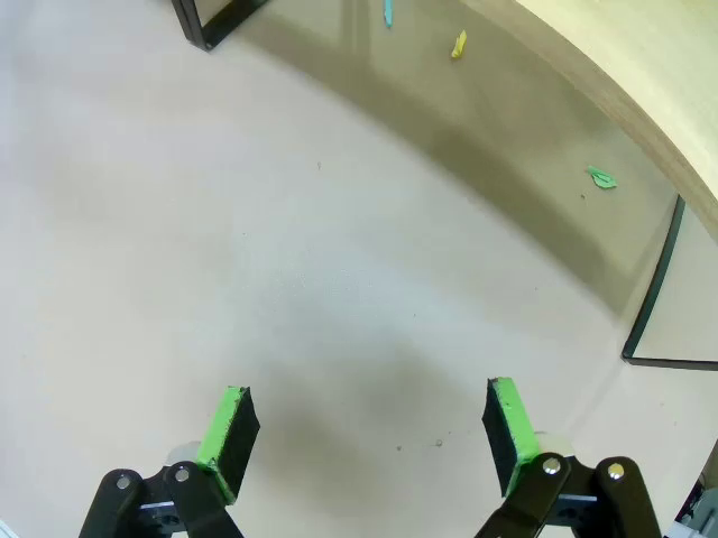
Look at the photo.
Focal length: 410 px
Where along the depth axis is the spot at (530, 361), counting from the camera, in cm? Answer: 25.3 cm
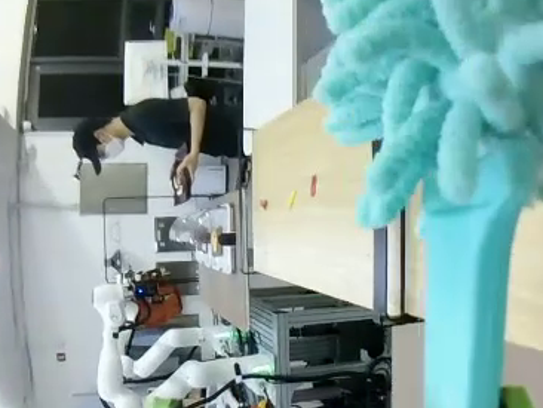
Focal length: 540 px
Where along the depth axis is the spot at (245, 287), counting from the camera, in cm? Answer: 223.9 cm
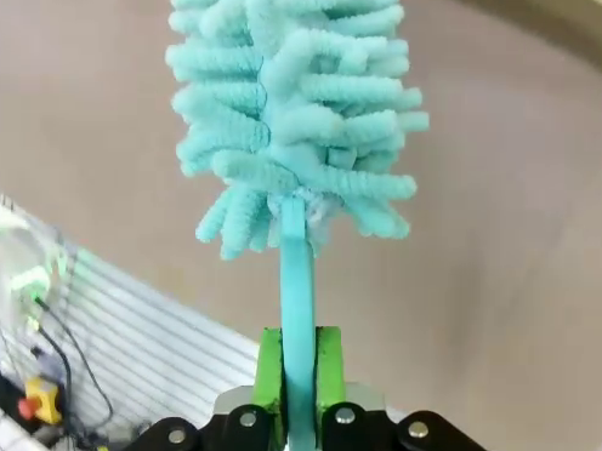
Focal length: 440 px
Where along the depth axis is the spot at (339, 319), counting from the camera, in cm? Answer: 47.7 cm
